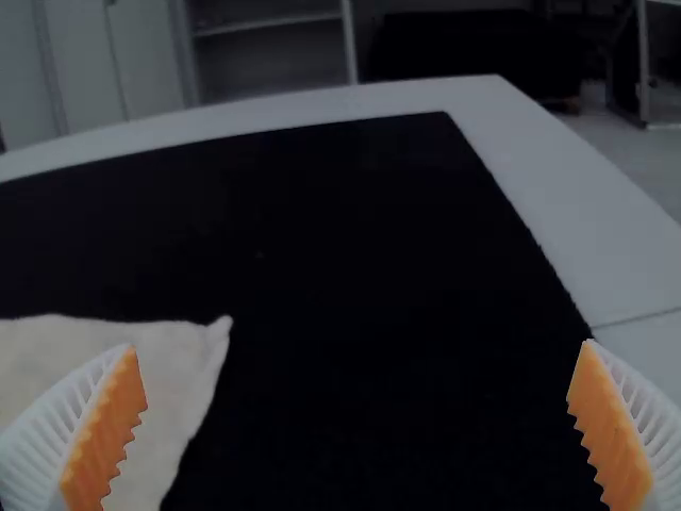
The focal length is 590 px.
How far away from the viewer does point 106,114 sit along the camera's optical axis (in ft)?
11.053

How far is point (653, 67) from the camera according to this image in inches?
137.18

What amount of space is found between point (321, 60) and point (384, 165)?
3125 mm

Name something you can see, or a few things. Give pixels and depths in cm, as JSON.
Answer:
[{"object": "towel", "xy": [177, 372], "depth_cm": 40.2}]

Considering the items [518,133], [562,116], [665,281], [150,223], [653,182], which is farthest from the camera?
[562,116]

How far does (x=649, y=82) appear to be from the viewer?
3615 mm

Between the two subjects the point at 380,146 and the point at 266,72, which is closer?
the point at 380,146

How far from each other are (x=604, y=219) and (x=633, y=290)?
0.432ft

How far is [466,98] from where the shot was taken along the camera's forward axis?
964 mm

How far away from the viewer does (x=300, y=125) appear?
2.927 ft

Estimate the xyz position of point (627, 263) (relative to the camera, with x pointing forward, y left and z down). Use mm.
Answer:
(493, -260, -3)

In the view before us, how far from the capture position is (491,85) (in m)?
1.034

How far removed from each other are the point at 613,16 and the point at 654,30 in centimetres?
56.4

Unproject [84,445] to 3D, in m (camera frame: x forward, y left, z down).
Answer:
(0.091, 0.047, 0.032)

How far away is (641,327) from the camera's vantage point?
16.22 inches

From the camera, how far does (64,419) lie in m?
0.095

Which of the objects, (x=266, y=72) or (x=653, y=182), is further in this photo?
(x=266, y=72)

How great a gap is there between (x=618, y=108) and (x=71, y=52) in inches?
135.09
